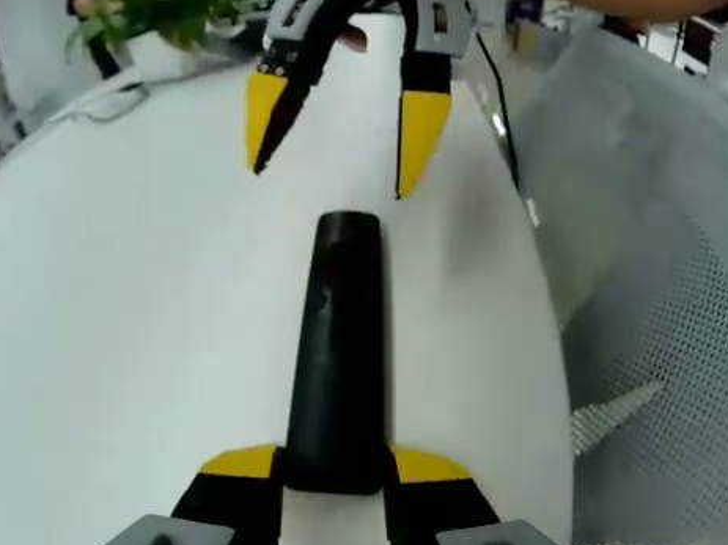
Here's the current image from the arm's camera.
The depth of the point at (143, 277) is 18.7 cm.
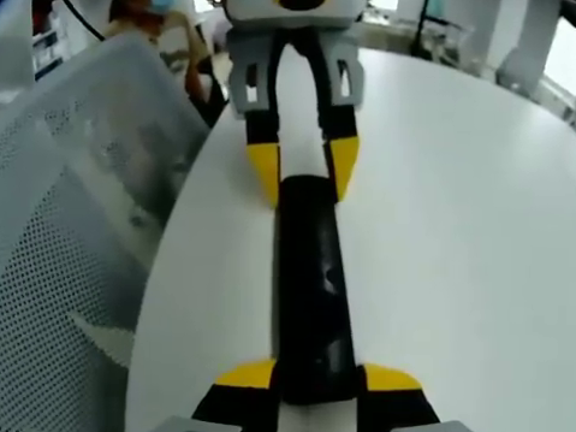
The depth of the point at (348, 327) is 11.8 cm.
